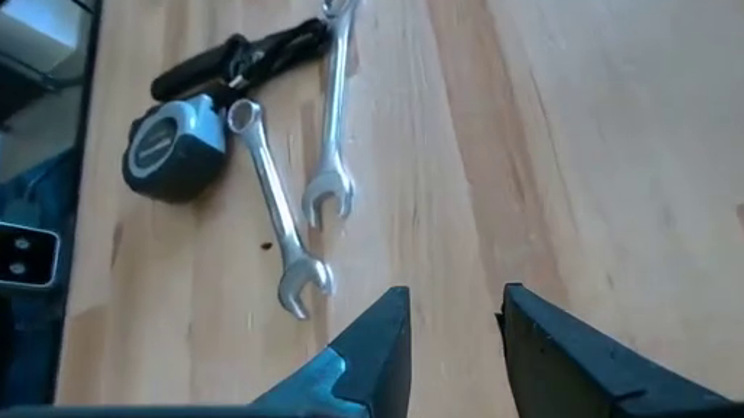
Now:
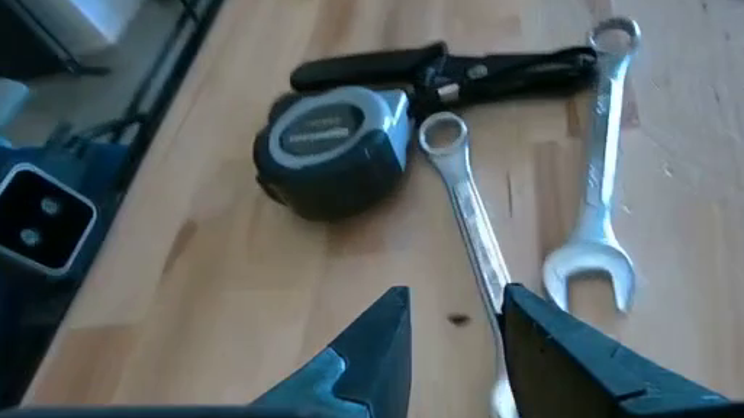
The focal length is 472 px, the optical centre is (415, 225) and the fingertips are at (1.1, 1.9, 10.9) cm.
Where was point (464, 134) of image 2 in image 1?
[256, 111]
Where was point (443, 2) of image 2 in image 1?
out of view
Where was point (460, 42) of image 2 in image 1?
[254, 25]
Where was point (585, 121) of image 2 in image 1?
[326, 77]
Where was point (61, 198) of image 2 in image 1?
[28, 235]
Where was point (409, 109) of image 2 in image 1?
[213, 104]
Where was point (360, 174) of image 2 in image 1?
[187, 167]
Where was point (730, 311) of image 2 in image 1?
[399, 200]
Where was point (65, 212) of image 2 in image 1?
[35, 244]
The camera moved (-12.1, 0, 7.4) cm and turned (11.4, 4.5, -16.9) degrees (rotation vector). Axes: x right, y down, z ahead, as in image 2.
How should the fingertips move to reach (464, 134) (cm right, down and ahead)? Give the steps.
Match in image 1: (256, 111)
Lens distortion: small
Corrected for the turn = (256, 111) rotated by (-11.4, -4.5, 16.9) degrees = (247, 158)
Disparity in x = 247 − 464 = -217 px
Pixels from centre = 247 − 415 = -168 px
Depth = (focal length × move right − pixels from centre × move ahead) / disparity = (472 × (-12.1) − (-168) × 7.4) / (-217) = (-5711.2 − (-1243.2)) / (-217) = -4468 / (-217) = 20.6 cm
Right of the camera = (x − centre x) × depth / focal length = (464 − 415) × 20.6 / 472 = 2.1 cm
Down from the camera = (y − centre y) × depth / focal length = (134 − 225) × 20.6 / 472 = -4.0 cm
From the fingertips = (right, down, depth) − fingertips = (2.1, -4.0, 20.6) − (1.1, 1.9, 10.9) = (1.0, -5.9, 9.7) cm
Between the fingers? no
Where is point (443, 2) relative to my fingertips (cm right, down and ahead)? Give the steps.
Match in image 1: out of view, so can't triangulate
Depth ≈ 27.6 cm
Right of the camera = (x − centre x) × depth / focal length = (443 − 415) × 27.6 / 472 = 1.6 cm
Down from the camera = (y − centre y) × depth / focal length = (2 − 225) × 27.6 / 472 = -13.0 cm
From the fingertips = (right, down, depth) − fingertips = (1.6, -13.0, 27.6) − (1.1, 1.9, 10.9) = (0.5, -14.9, 16.7) cm
Between the fingers? no
